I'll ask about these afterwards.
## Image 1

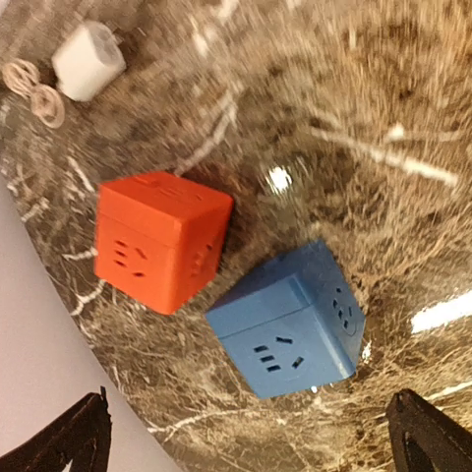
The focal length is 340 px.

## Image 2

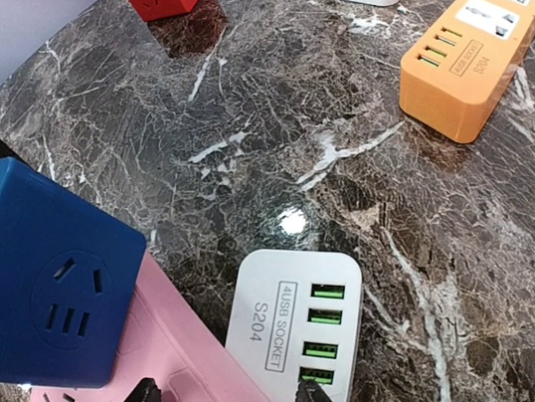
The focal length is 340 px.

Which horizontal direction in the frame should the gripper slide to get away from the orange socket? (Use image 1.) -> right
